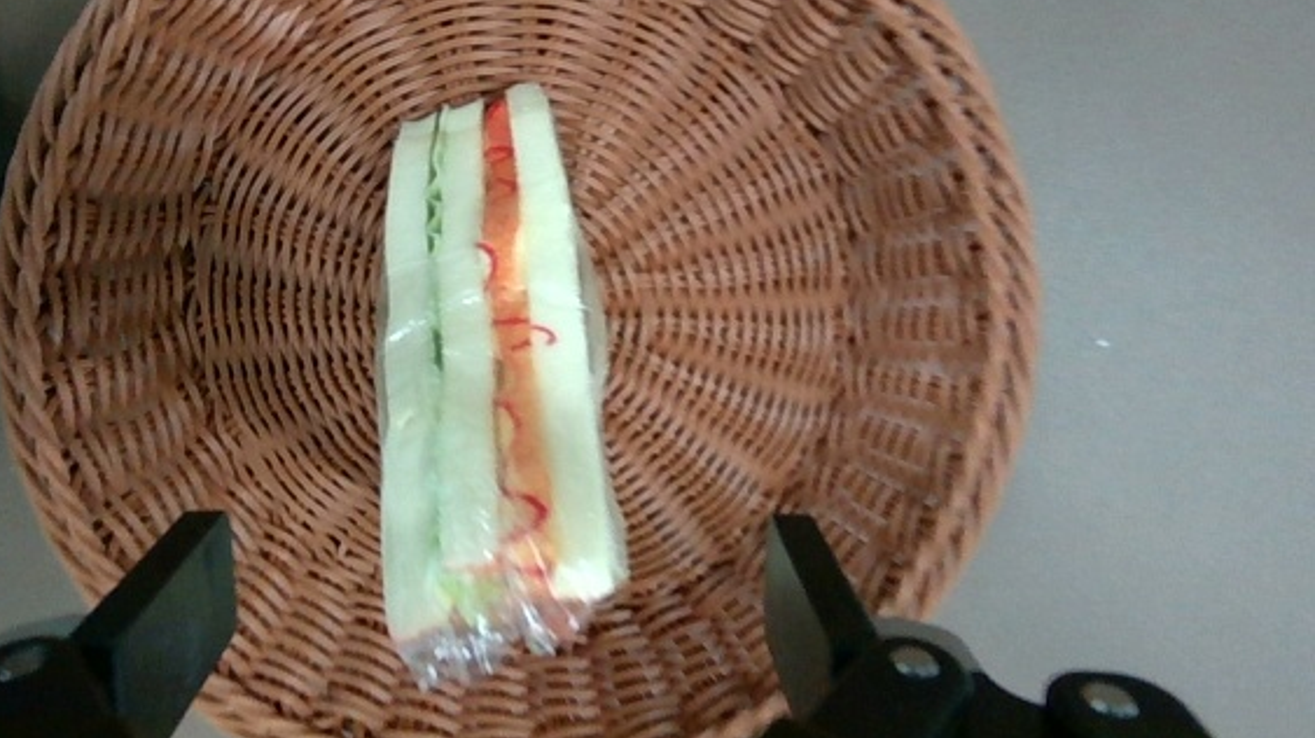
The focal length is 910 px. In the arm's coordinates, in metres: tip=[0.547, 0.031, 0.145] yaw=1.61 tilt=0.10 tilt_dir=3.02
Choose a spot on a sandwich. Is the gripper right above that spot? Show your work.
Sandwich: pixel (494, 395)
Where the gripper would land: (515, 465)
Offset right in the picture ~ -0.005 m
Offset up in the picture ~ 0.012 m
Picture right, in the arm's axes = (cos(yaw), sin(yaw)) = (cos(1.61), sin(1.61)) = (-0.039, 0.999)
Picture up, in the arm's axes = (-sin(yaw), cos(yaw)) = (-0.999, -0.039)
Move = offset right * picture right + offset up * picture up = -0.005 * (-0.039, 0.999) + 0.012 * (-0.999, -0.039) = (-0.012, -0.005) m
Target = tip + move = (0.547, 0.031) + (-0.012, -0.005) = (0.535, 0.026) m
Length of the move = sqrt((-0.012)**2 + (-0.005)**2) = 0.013 m
Lined up (within 0.02 m)? 0.013 < 0.02, so yes
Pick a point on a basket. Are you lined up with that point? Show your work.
Basket: pixel (804, 87)
Where the gripper would land: (515, 465)
Offset right in the picture ~ 0.088 m
Offset up in the picture ~ 0.090 m
Picture right, in the arm's axes = (cos(yaw), sin(yaw)) = (cos(1.61), sin(1.61)) = (-0.039, 0.999)
Picture up, in the arm's axes = (-sin(yaw), cos(yaw)) = (-0.999, -0.039)
Move = offset right * picture right + offset up * picture up = 0.088 * (-0.039, 0.999) + 0.090 * (-0.999, -0.039) = (-0.093, 0.084) m
Target = tip + move = (0.547, 0.031) + (-0.093, 0.084) = (0.454, 0.115) m
Length of the move = sqrt((-0.093)**2 + 0.084**2) = 0.125 m
Lined up (within 0.02 m)? 0.125 >= 0.02, so no
